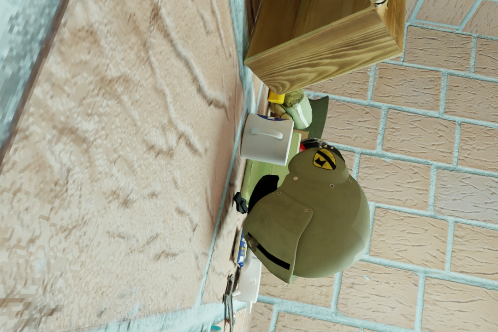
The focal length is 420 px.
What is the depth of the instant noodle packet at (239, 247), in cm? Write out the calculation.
Endpoints: (243, 228), (237, 266)
Actual size: about 9.6 cm
Size in pixels = sqrt((243 - 237)^2 + (266 - 228)^2) = 38 px
Depth = focal length * actual size / size in pixels = 420 * 9.6 / 38 = 106.1 cm
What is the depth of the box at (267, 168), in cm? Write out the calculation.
Endpoints: (299, 132), (246, 206)
Actual size: about 20.4 cm
Size in pixels = sqrt((299 - 246)^2 + (206 - 132)^2) = 91 px
Depth = focal length * actual size / size in pixels = 420 * 20.4 / 91 = 94.2 cm
